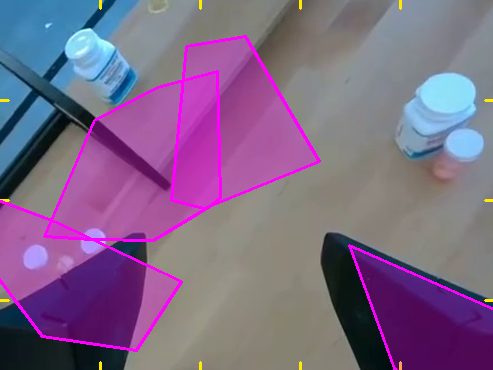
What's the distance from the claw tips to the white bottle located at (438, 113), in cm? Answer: 28.1 cm
